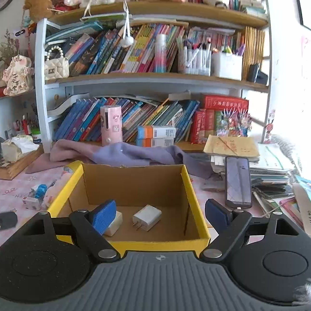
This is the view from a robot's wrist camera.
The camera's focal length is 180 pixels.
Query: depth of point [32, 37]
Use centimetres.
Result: I'd estimate 64.0 centimetres.
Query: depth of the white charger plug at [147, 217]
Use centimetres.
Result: I'd estimate 36.4 centimetres.
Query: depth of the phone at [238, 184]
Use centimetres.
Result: I'd estimate 44.8 centimetres.
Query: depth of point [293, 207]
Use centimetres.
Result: I'd estimate 32.5 centimetres.
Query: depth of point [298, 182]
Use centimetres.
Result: I'd estimate 35.1 centimetres.
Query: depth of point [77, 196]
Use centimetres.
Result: I'd estimate 35.7 centimetres.
